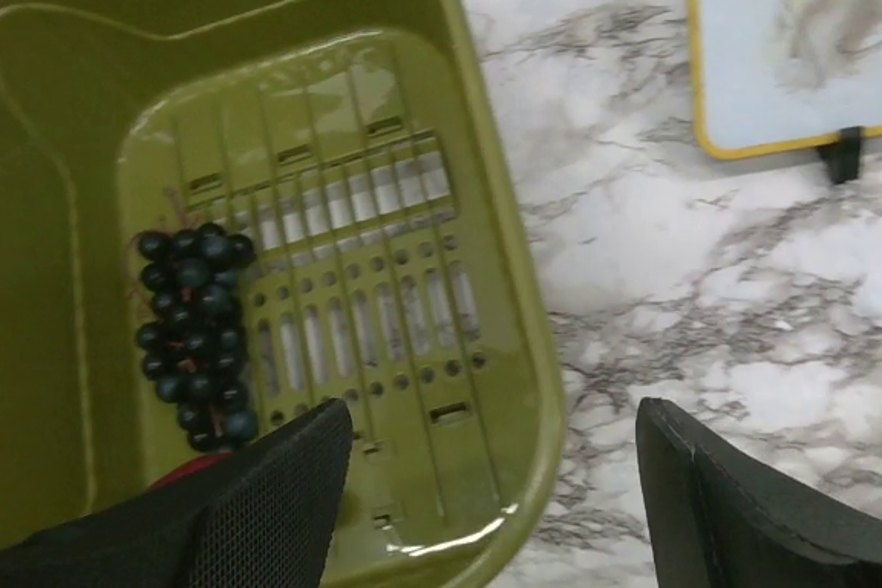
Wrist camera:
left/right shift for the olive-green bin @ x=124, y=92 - Left: 0.254 meters.
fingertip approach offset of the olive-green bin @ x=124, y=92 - 0.319 meters.
